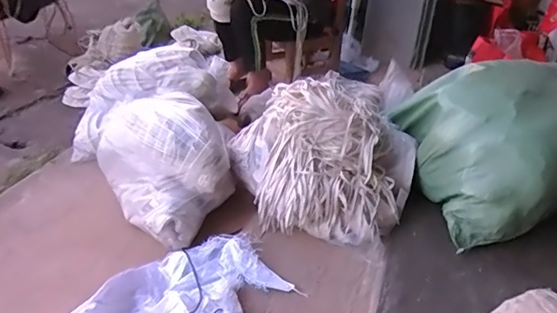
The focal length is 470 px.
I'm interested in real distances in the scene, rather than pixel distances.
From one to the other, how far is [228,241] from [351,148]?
41.9 centimetres

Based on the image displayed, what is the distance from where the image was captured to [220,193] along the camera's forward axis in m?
1.36

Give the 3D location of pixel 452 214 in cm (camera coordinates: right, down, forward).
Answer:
(48.4, 16.1, 127.2)

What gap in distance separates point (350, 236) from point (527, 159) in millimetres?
504

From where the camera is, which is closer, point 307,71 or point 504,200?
point 504,200

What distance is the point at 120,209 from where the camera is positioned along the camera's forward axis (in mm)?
1459

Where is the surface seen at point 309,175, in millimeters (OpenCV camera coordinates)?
(89, 51, 1286)

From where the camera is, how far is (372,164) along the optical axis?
1.34 meters

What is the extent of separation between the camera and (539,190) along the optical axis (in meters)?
1.17

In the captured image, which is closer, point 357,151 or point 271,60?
point 357,151

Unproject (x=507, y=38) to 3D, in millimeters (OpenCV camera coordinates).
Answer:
(1192, -609, 2360)

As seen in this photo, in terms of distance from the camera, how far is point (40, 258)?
1.31 m

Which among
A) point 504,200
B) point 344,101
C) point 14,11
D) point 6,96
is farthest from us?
point 14,11

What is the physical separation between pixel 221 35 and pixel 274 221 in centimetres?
107.2

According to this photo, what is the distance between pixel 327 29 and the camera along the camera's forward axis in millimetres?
2332

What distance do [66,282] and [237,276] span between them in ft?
1.39

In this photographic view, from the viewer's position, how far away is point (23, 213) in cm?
147.5

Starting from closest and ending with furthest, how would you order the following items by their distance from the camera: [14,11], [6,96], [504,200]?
[504,200] → [6,96] → [14,11]

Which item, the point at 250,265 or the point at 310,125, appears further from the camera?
the point at 310,125

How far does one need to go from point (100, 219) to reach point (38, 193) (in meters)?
0.27

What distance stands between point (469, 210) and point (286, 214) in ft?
1.63

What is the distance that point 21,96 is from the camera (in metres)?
2.23

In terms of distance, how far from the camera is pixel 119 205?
1458 millimetres
